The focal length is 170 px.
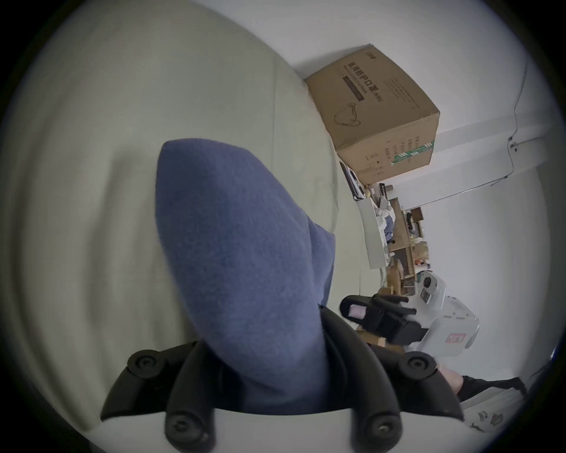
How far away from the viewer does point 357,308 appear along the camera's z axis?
0.613 ft

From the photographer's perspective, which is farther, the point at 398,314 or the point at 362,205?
the point at 362,205

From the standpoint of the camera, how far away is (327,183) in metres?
0.41

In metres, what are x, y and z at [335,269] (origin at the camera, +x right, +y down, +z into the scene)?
(0.105, 0.085, 0.320)

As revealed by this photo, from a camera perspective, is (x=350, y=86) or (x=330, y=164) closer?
(x=330, y=164)

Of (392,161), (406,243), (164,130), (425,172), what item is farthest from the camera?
(425,172)

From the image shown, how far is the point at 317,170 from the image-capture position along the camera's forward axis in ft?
1.22

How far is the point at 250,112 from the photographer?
0.22 metres

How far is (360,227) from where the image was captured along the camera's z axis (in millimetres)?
569

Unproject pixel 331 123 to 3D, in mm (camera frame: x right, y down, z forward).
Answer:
(219, -471, 645)

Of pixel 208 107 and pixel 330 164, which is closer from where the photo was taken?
pixel 208 107

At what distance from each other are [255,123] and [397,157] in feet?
2.57

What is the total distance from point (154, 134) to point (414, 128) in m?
0.79

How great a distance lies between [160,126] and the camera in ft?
0.36

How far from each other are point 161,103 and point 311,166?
305 mm

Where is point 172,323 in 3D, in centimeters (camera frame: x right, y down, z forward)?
(-8.0, 7.0, 9.1)

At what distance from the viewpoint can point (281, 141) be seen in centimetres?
27.5

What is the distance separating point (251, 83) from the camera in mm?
254

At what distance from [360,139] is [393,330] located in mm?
658

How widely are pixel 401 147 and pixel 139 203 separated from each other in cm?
88.7

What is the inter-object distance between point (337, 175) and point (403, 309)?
0.44m

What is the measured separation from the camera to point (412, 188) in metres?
2.15

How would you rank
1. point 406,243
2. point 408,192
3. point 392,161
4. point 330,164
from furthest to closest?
point 408,192 > point 406,243 > point 392,161 > point 330,164
